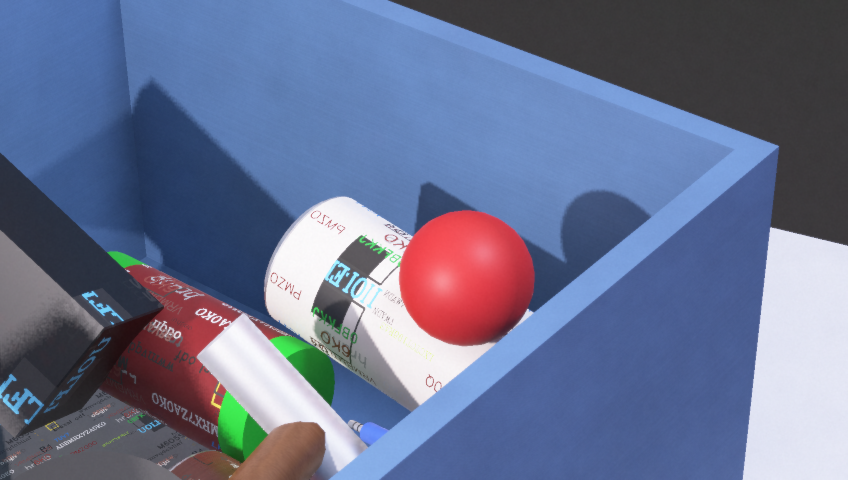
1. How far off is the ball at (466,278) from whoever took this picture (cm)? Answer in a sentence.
It's roughly 82.4 cm from the lens.
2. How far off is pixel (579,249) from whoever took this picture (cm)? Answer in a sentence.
It's roughly 94.8 cm from the lens.
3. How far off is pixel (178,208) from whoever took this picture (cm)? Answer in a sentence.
It's roughly 113.4 cm from the lens.
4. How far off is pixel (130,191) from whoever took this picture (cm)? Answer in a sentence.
It's roughly 114.3 cm from the lens.
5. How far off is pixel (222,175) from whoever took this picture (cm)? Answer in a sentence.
It's roughly 109.4 cm from the lens.
